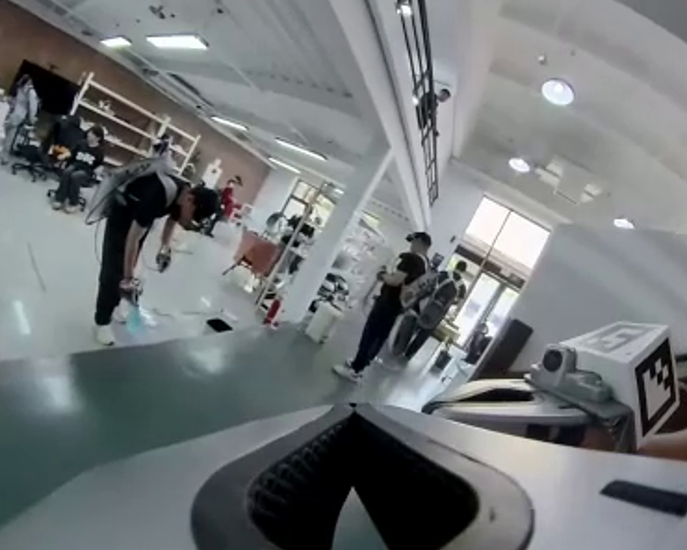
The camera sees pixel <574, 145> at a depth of 4.873 m.
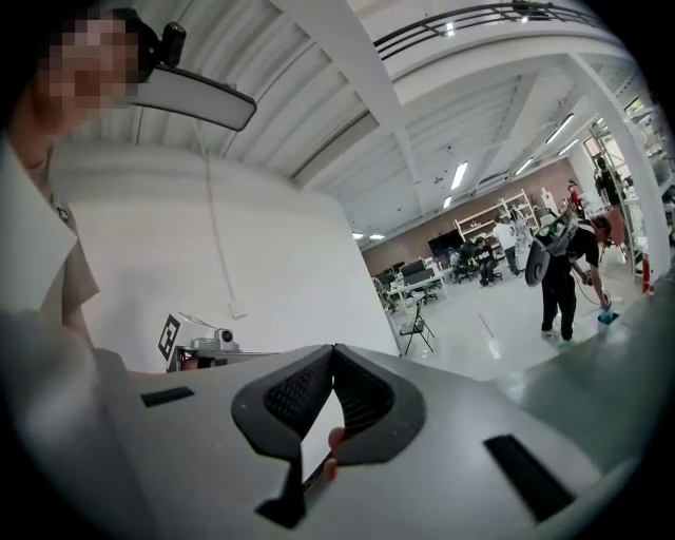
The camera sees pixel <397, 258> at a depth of 4.985 m.
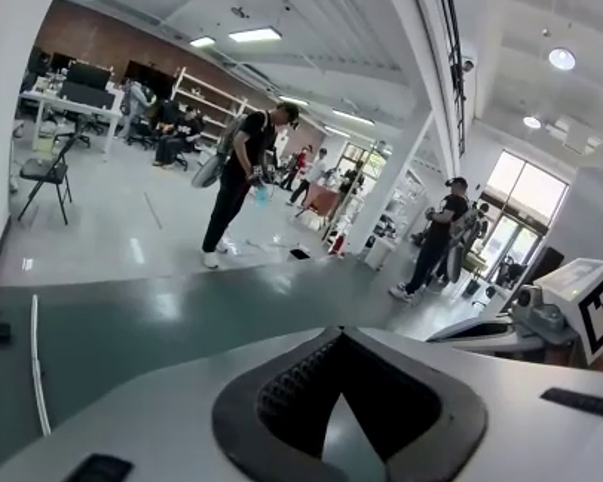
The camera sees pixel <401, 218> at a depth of 4.353 m.
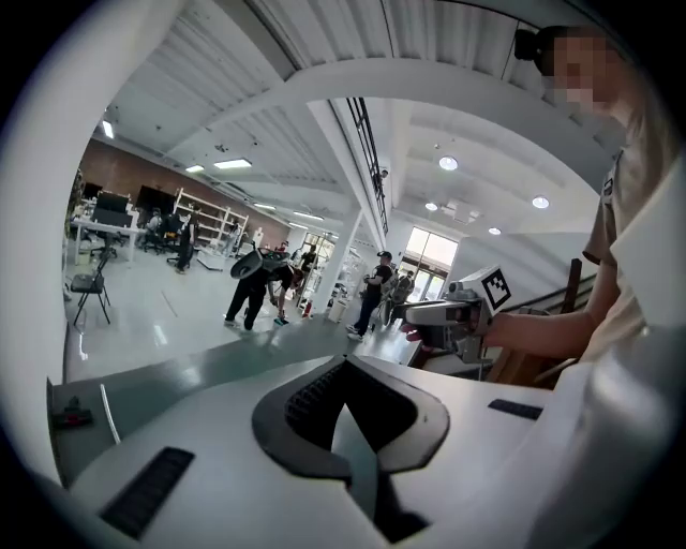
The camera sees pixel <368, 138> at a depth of 2.642 m.
